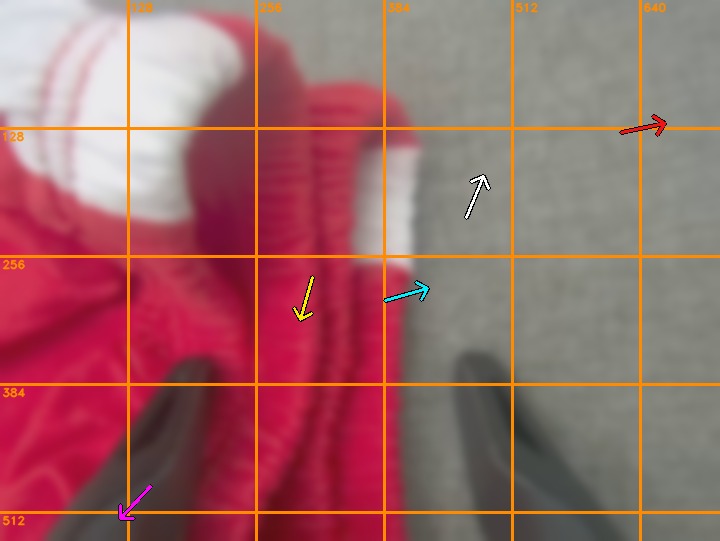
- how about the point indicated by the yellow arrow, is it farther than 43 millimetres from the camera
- yes
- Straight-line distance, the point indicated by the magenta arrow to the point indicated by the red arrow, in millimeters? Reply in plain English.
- About 88 millimetres, straight-line.
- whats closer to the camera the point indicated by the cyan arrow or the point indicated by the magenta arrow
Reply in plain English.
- The point indicated by the magenta arrow is the nearer one.
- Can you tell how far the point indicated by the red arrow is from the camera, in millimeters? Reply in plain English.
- Roughly 88 millimetres from the viewpoint.
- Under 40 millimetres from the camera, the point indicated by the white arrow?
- no
